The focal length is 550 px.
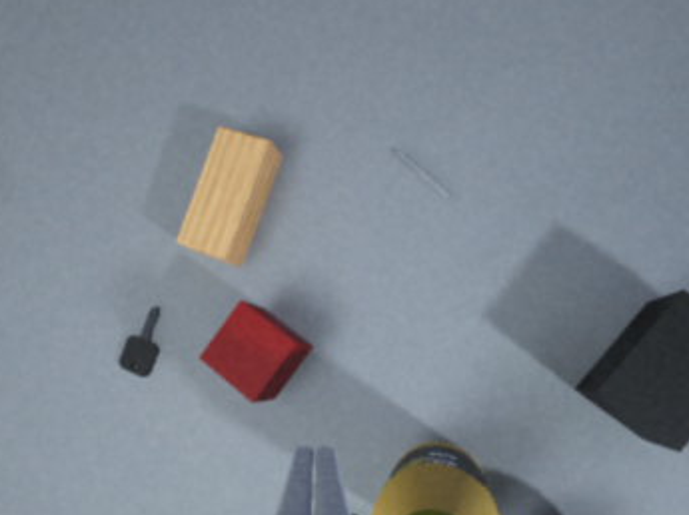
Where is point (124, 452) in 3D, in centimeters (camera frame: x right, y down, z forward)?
(-13.6, 12.1, 31.9)

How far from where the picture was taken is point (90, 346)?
0.337 m

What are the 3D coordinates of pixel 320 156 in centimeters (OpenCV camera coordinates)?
(-1.5, -5.7, 33.5)

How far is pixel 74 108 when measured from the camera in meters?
0.374

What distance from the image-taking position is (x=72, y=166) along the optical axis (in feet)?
1.201

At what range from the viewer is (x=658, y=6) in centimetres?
31.7

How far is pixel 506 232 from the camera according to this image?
30.6 cm

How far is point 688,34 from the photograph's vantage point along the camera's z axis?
31.1 centimetres

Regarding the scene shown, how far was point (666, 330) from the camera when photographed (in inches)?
9.52

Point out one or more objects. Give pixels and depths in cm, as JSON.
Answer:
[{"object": "key", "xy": [142, 348], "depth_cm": 32.7}, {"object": "block", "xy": [256, 352], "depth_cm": 27.8}]

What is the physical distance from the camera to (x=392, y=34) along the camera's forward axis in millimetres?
342
